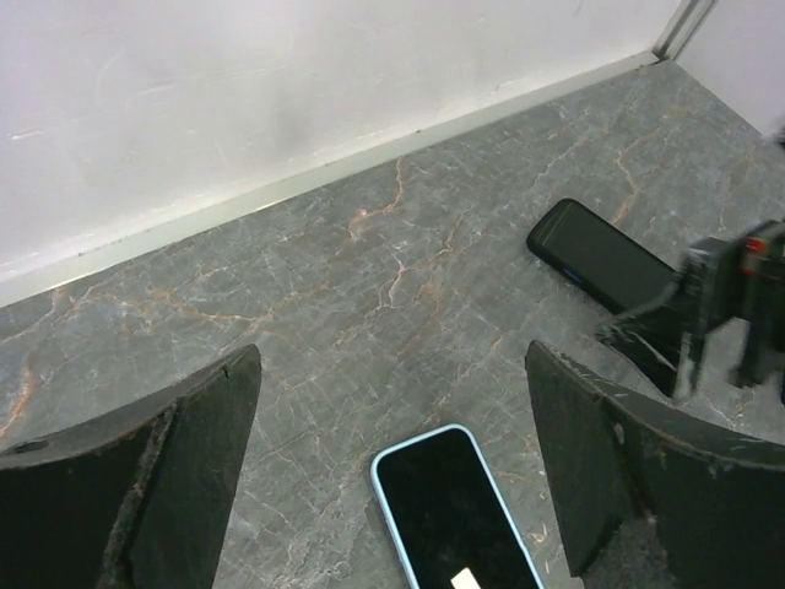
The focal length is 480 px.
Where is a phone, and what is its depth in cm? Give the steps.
Location: (456, 539)
Edge pixels: (396, 546), (503, 502)
Span in pixels = √((503 - 396)² + (546 - 502)²) = 116 px
True span ≈ 7.5 cm
Depth = focal length · true span / span in pixels = 480 · 7.5 / 116 = 31.0 cm
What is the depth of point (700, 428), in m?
0.083
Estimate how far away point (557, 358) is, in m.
0.124
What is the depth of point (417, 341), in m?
0.376
